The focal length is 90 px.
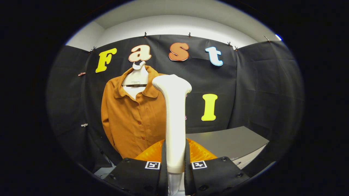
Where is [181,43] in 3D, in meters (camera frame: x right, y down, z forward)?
(0.053, -0.683, 0.732)

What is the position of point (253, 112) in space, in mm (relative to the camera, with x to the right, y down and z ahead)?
(780, 130, 655)

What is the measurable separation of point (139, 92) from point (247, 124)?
103.7 centimetres

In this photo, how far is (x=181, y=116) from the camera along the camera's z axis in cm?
12.4

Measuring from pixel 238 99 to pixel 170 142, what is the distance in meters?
1.014

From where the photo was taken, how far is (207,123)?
2.851 ft

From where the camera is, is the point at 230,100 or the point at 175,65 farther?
the point at 230,100

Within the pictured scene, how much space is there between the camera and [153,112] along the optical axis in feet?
1.241

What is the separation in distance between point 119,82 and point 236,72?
1.107 m

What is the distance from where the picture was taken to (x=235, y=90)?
859 mm

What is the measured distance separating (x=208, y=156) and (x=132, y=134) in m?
0.403

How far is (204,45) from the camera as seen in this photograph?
29.54 inches

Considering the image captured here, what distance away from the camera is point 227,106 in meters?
0.872

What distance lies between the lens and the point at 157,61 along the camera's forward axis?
2.388 ft

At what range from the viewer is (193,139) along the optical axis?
44.5 centimetres

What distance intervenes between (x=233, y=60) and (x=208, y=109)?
0.746m

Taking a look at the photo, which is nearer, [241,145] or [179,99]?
[179,99]

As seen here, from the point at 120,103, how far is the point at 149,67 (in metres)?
0.239

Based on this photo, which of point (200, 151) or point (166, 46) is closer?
point (200, 151)

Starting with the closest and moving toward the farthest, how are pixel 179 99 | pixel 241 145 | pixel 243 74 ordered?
pixel 179 99 < pixel 241 145 < pixel 243 74

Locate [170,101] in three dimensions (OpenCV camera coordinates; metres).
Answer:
(-0.009, -0.001, 0.130)

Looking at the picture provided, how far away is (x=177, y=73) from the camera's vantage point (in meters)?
0.769

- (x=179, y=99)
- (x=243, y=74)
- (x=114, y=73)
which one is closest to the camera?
(x=179, y=99)
